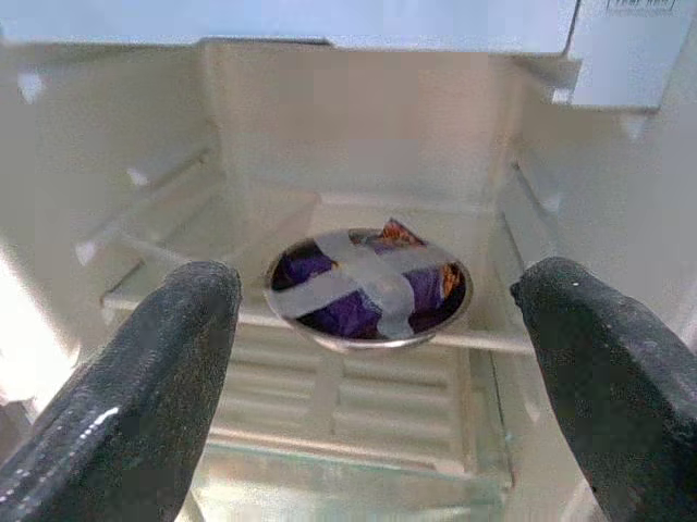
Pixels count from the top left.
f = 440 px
Prompt: What's the z-distance of the spot at pixel (589, 446) from the camera?
Response: Approx. 3.0 in

Prompt: I want to know how far the round steel bowl at (368, 289) is from the camera.
Response: Approx. 12.5 in

Prompt: Check whether the distance from the camera to the spot at pixel (243, 163) is below 40 in.
Response: Yes

Prompt: Judge whether the spot at pixel (155, 295) lies more than 1 in away from the camera.
Response: Yes

